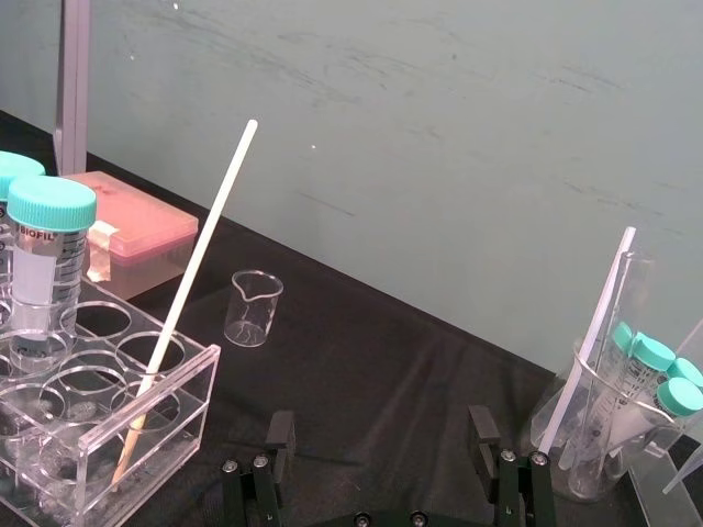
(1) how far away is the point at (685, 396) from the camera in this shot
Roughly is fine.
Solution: 27 centimetres or so.
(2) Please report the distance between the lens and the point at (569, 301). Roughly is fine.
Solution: Roughly 71 centimetres from the viewpoint.
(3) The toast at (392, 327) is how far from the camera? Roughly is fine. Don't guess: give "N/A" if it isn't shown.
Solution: N/A
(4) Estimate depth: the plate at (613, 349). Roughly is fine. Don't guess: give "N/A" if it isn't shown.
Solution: N/A
